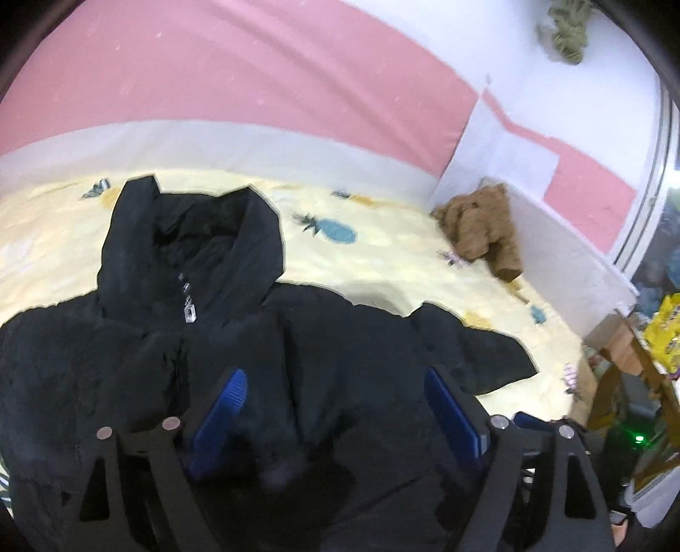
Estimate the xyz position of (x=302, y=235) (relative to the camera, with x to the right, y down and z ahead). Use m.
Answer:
(-0.075, -0.132, 0.549)

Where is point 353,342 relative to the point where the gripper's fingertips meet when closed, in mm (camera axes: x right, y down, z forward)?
(19, 18, 173)

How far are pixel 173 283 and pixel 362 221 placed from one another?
57.8cm

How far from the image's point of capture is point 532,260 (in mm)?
934

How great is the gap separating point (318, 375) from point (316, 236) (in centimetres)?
38.6

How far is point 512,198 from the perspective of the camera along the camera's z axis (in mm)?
954

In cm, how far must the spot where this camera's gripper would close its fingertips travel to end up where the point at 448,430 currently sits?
6.5

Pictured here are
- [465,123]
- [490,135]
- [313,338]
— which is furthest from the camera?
[490,135]

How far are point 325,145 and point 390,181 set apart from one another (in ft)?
1.00

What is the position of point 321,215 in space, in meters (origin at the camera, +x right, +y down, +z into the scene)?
(-0.040, -0.215, 0.661)

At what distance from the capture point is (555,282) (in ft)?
2.79

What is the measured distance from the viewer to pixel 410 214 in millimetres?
961

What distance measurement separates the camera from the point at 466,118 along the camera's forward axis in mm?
801

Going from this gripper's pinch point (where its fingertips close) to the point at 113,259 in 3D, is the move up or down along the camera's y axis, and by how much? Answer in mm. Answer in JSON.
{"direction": "up", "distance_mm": 79}

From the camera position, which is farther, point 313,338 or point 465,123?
point 465,123

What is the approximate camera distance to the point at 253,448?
0.562 feet

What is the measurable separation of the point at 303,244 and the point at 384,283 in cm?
18.2

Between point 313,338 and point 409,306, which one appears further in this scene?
point 409,306

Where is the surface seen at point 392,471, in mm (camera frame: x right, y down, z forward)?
(49, 154, 191)

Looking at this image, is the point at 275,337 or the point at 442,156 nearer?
the point at 275,337

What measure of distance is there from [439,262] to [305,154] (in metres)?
0.51

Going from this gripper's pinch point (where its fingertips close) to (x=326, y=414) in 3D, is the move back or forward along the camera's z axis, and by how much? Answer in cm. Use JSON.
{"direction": "forward", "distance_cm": 8.8}

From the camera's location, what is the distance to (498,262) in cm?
84.3

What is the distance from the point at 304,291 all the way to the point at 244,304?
0.09 metres

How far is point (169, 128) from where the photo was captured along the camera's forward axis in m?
0.44

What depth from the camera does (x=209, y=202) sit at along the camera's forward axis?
380 mm

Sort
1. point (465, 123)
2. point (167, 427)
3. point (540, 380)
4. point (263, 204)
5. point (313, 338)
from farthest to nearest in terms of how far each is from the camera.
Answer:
1. point (465, 123)
2. point (540, 380)
3. point (263, 204)
4. point (313, 338)
5. point (167, 427)
